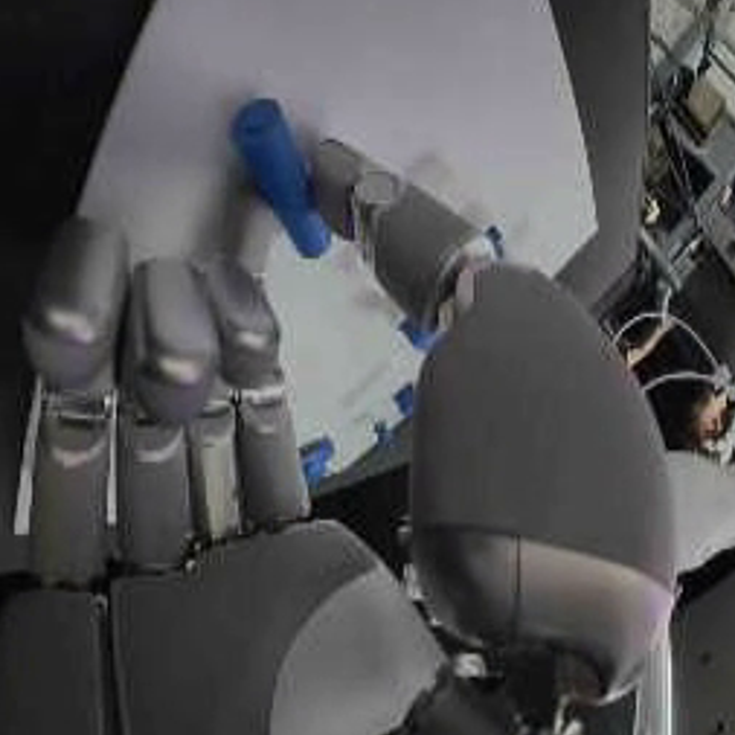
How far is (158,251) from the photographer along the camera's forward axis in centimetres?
11.2

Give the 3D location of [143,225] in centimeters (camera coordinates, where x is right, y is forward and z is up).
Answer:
(-6.7, 10.1, 3.4)

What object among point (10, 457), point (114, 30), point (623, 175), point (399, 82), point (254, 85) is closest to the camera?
point (114, 30)

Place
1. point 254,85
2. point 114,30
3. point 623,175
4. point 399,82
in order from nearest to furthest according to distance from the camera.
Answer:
point 114,30 → point 254,85 → point 399,82 → point 623,175

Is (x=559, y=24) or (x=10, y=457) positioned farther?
(x=10, y=457)

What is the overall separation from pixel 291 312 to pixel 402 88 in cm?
9.6

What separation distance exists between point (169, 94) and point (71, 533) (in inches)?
3.40

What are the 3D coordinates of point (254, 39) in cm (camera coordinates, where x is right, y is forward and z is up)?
(-2.7, 7.9, 6.5)

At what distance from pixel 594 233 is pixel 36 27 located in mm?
421

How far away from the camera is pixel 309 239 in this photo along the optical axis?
12.7 centimetres

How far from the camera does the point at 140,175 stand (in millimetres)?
89

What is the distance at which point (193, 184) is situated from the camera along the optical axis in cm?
10.1

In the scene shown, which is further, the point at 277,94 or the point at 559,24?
the point at 559,24

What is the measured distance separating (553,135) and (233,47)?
169 millimetres

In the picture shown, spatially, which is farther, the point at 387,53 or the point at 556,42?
the point at 556,42

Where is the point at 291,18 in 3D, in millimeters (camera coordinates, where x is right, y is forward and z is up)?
(-17, 80, 69)

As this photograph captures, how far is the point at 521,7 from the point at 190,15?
11.4 centimetres

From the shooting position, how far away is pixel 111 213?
92 mm

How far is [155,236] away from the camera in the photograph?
0.11 metres

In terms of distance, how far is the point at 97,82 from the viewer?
68 millimetres

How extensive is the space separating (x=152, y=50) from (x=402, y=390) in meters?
0.29

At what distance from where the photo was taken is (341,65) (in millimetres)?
98

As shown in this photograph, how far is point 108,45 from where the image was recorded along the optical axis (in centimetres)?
6.4
